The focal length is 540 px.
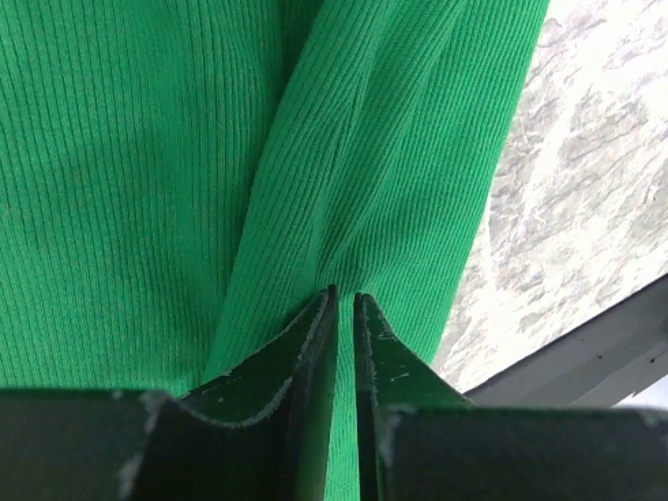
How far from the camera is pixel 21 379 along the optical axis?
13.0 cm

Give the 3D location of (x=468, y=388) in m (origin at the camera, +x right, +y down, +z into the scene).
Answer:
(0.063, 0.064, 0.246)

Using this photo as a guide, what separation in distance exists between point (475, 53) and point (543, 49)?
3.2 centimetres

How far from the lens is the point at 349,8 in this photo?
0.106 metres

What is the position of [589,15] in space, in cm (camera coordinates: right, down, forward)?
(7.4, -6.8, 14.8)

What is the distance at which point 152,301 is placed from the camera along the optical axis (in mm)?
133

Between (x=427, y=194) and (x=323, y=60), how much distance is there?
53mm

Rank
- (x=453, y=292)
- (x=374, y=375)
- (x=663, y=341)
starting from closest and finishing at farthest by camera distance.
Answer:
(x=374, y=375) < (x=453, y=292) < (x=663, y=341)

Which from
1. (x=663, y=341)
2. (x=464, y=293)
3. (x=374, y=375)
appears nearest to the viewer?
(x=374, y=375)

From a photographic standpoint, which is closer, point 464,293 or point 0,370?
point 0,370

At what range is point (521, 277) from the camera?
21.3 centimetres

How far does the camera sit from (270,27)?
0.109 meters

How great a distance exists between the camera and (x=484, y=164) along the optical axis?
0.151 metres

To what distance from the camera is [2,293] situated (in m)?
0.116

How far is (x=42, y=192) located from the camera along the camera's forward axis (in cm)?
10.7

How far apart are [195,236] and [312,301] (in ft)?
0.108

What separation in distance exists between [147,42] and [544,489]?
10.0 cm

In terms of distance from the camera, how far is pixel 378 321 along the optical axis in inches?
4.69

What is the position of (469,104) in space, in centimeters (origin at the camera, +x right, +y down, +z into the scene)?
(3.6, -3.9, 13.8)

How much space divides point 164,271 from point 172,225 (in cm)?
1.3

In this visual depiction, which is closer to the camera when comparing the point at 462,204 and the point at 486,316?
the point at 462,204

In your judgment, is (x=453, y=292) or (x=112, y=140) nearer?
(x=112, y=140)

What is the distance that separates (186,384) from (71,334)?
0.035m
